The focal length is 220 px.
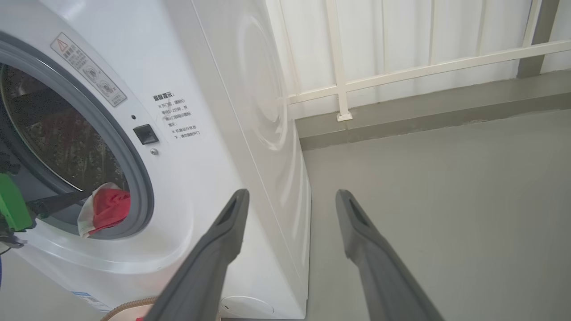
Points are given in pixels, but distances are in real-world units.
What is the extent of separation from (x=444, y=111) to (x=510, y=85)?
13.51 inches

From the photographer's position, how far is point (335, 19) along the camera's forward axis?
30.03 inches

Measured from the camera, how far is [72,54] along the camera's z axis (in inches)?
7.96

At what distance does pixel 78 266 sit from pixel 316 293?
1.615 ft

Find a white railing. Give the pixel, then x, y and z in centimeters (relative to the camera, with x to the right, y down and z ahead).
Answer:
(402,74), at (47.8, -34.6, 87.8)

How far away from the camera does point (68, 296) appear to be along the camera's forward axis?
0.569m

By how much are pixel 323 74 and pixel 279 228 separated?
29.24 inches

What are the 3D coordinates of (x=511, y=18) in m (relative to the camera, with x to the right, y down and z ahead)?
(0.844, -0.526, 0.751)

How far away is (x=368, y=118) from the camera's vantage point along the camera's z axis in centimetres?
95.5

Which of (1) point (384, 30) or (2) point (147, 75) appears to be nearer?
(2) point (147, 75)

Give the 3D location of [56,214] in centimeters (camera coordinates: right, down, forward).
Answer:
(-41.3, 10.0, 37.6)

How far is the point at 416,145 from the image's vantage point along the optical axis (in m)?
0.835

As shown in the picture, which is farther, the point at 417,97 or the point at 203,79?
the point at 417,97

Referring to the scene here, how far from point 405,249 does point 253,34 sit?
56.0 centimetres

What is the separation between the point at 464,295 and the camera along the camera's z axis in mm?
400

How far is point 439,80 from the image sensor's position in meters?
0.928

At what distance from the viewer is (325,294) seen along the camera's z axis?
1.549 ft

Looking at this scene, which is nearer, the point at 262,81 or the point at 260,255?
the point at 260,255
